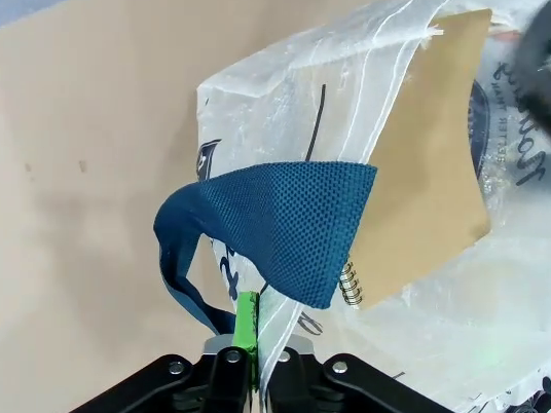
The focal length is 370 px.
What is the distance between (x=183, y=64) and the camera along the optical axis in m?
0.369

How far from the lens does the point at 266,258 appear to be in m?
0.118

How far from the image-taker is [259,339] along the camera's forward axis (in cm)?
11.4

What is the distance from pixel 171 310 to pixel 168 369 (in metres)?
0.283

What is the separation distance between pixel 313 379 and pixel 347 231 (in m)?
0.044

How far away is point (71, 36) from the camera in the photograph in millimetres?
332

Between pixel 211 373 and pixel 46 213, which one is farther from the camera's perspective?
pixel 46 213

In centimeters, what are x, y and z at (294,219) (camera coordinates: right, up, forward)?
(0.6, -0.4, 11.0)

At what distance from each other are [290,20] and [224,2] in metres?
0.081

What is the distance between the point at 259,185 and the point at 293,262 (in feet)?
0.086

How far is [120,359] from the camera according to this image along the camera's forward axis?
33.9cm

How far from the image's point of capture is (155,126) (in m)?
0.360

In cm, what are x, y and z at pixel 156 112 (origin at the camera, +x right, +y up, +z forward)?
(-12.2, 9.7, 36.1)

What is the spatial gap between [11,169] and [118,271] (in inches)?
6.18

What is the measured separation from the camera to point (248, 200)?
122mm

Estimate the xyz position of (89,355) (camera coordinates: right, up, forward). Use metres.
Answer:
(-0.192, -0.154, 0.329)

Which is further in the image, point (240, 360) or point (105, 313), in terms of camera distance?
point (105, 313)

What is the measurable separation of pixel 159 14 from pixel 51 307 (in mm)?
333

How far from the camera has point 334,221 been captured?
10.7cm

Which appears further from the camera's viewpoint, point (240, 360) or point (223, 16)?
point (223, 16)

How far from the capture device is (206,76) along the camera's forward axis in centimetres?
37.6
